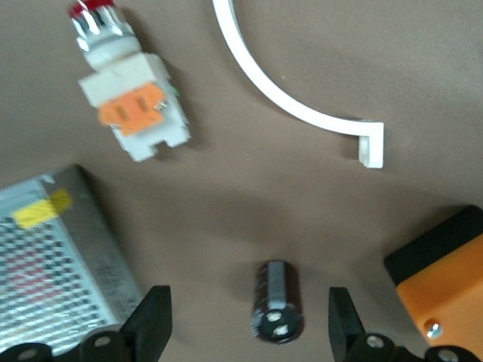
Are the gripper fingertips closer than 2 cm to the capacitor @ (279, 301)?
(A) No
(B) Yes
A
